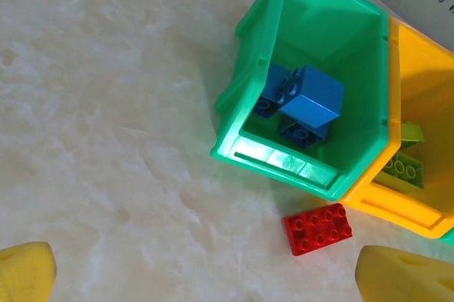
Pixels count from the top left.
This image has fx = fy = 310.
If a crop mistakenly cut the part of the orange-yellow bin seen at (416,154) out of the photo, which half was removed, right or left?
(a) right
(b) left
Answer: a
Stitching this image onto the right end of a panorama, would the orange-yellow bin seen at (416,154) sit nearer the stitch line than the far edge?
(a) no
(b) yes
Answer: a
